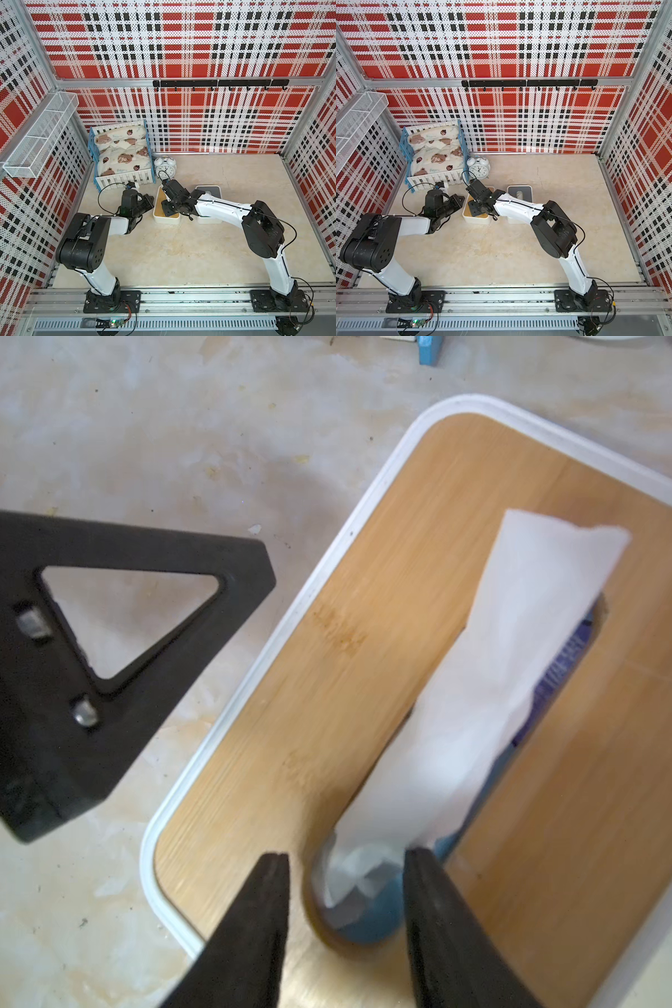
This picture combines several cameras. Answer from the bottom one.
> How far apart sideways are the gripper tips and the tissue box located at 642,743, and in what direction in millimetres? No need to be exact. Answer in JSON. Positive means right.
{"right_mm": 76}
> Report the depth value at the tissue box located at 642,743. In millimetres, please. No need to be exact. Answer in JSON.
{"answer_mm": 96}
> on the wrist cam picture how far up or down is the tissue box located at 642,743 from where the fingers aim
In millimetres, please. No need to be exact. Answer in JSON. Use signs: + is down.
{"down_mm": -29}
